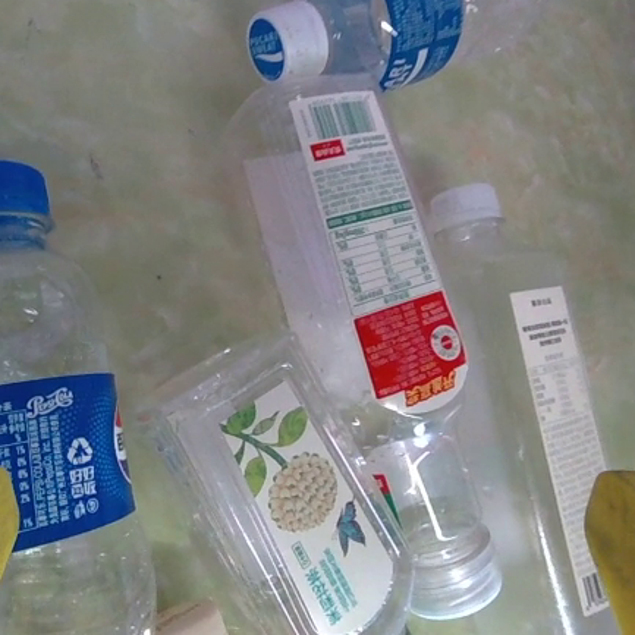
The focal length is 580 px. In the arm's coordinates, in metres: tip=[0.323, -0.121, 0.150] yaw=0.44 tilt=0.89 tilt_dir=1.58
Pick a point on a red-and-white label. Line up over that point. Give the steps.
Red-and-white label: at (408, 338)
Spot straight below the gripper: (166, 453)
Error right in the picture ≈ 0.081 m
Error up in the picture ≈ 0.040 m
Picture right, in the arm's axes = (cos(yaw), sin(yaw)) = (cos(0.44), sin(0.44)) = (0.905, 0.426)
Picture up, in the arm's axes = (-sin(yaw), cos(yaw)) = (-0.426, 0.905)
Move = error right × picture right + error up × picture up = 0.081 × (0.905, 0.426) + 0.040 × (-0.426, 0.905) = (0.056, 0.071) m
Goal = tip + move = (0.323, -0.121) + (0.056, 0.071) = (0.379, -0.050) m
Distance to move = √(0.056² + 0.071²) = 0.090 m
Lined up before moving (within 0.02 m)? 0.090 ≥ 0.02, so no
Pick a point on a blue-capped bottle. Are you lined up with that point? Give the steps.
Blue-capped bottle: at (8, 379)
Spot straight below the gripper: (166, 453)
Error right in the picture ≈ -0.045 m
Error up in the picture ≈ 0.019 m
Picture right, in the arm's axes = (cos(yaw), sin(yaw)) = (cos(0.44), sin(0.44)) = (0.905, 0.426)
Picture up, in the arm's axes = (-sin(yaw), cos(yaw)) = (-0.426, 0.905)
Move = error right × picture right + error up × picture up = -0.045 × (0.905, 0.426) + 0.019 × (-0.426, 0.905) = (-0.049, -0.002) m
Goal = tip + move = (0.323, -0.121) + (-0.049, -0.002) = (0.274, -0.123) m
Distance to move = √((-0.049)² + (-0.002)²) = 0.049 m
Lined up (within 0.02 m)? 0.049 ≥ 0.02, so no
